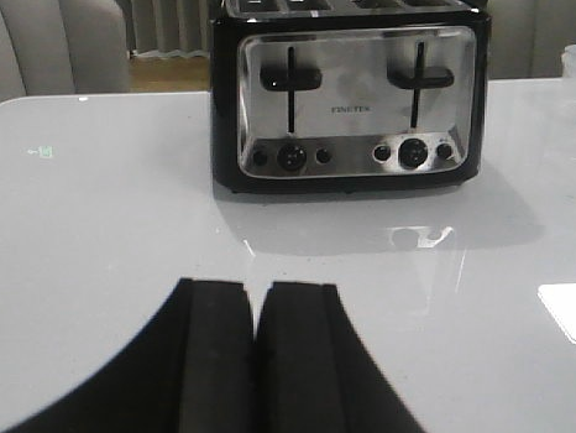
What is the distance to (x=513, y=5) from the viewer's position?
159.7 centimetres

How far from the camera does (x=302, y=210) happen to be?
0.574m

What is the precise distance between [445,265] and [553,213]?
0.147m

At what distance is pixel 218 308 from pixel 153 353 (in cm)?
1.8

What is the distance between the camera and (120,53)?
5.092 feet

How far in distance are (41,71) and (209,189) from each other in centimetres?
107.1

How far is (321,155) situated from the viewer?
0.571 m

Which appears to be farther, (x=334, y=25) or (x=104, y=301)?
(x=334, y=25)

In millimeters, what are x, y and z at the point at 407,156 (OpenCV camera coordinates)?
(112, -57, 576)

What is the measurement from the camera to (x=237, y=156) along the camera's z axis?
56.6 cm

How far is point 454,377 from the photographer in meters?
0.385

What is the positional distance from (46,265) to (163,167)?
0.676ft

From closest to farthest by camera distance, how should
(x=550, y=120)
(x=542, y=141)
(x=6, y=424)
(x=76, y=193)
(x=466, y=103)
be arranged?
(x=6, y=424), (x=466, y=103), (x=76, y=193), (x=542, y=141), (x=550, y=120)

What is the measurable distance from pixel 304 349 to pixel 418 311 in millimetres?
360

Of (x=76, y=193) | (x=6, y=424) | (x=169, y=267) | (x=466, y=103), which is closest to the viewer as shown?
(x=6, y=424)

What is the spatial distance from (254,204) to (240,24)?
0.169 metres

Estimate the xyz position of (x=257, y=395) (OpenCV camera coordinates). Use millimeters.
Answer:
(-4, 26, 88)

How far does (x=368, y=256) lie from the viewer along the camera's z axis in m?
0.503

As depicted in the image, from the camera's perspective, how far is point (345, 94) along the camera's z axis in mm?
551

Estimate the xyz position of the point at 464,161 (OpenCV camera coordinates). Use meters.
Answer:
(0.168, -0.053, 0.587)

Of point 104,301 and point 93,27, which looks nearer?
point 104,301

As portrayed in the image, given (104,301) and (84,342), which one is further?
(104,301)

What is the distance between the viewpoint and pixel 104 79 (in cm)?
156.3
